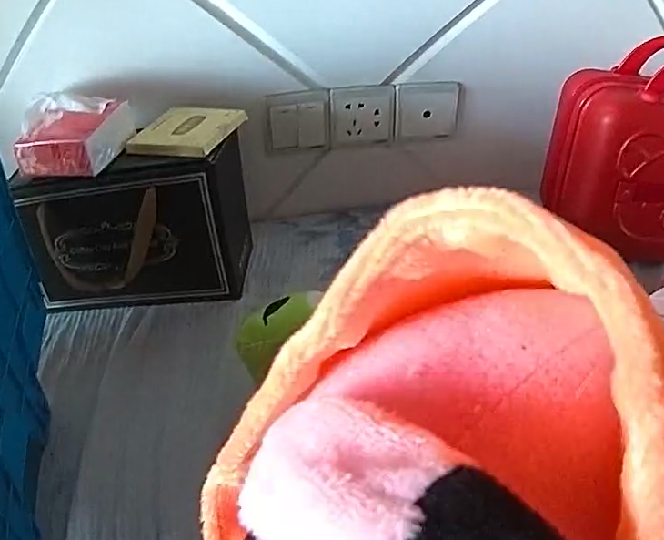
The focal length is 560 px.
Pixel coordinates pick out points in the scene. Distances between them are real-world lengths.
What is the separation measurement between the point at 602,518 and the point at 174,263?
1.992 feet

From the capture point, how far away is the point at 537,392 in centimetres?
8.2

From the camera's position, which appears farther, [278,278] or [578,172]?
[278,278]

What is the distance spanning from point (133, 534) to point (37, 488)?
0.427 feet

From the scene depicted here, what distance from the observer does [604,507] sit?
74 mm

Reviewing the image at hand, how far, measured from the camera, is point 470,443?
0.083 m

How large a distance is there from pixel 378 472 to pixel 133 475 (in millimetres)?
486

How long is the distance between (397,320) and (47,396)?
59.7cm

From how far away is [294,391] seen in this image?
0.346 feet

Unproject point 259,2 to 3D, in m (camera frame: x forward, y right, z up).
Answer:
(0.626, -0.104, 0.324)

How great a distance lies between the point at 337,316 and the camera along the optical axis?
102 mm

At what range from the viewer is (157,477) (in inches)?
19.10

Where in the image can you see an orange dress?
(477, 465)

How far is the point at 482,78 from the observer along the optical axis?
71.3 cm

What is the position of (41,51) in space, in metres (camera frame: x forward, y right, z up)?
(0.608, -0.386, 0.283)

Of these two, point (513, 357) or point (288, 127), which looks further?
point (288, 127)

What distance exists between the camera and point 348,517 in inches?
2.81

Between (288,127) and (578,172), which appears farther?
(288,127)
